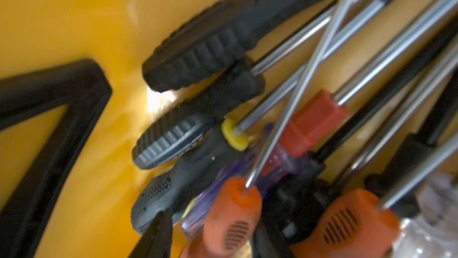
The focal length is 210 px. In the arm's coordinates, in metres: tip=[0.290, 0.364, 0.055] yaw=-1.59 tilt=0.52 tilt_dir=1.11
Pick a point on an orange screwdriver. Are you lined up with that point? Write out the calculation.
Orange screwdriver: pixel (229, 223)
Going straight down, the gripper lands at: (214, 221)
Offset right in the image ≈ 0.011 m
Offset up in the image ≈ 0.012 m
Image right, in the arm's axes = (cos(yaw), sin(yaw)) = (cos(-1.59), sin(-1.59)) = (-0.019, -1.000)
Image up, in the arm's axes = (-sin(yaw), cos(yaw)) = (1.000, -0.019)
Move = offset right × image right + offset up × image up = 0.011 × (-0.019, -1.000) + 0.012 × (1.000, -0.019) = (0.012, -0.011) m
New position = tip + move = (0.290, 0.364) + (0.012, -0.011) = (0.302, 0.353) m
Distance to move = √(0.012² + (-0.011)²) = 0.016 m
Lined up (within 0.02 m)? 0.016 < 0.02, so yes
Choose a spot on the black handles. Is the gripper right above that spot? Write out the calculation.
Black handles: pixel (245, 15)
Going straight down, the gripper lands at: (214, 221)
Offset right in the image ≈ 0.011 m
Offset up in the image ≈ 0.080 m
Image right, in the arm's axes = (cos(yaw), sin(yaw)) = (cos(-1.59), sin(-1.59)) = (-0.019, -1.000)
Image up, in the arm's axes = (-sin(yaw), cos(yaw)) = (1.000, -0.019)
Move = offset right × image right + offset up × image up = 0.011 × (-0.019, -1.000) + 0.080 × (1.000, -0.019) = (0.080, -0.013) m
New position = tip + move = (0.290, 0.364) + (0.080, -0.013) = (0.370, 0.351) m
Distance to move = √(0.080² + (-0.013)²) = 0.081 m
Lined up (within 0.02 m)? 0.081 ≥ 0.02, so no
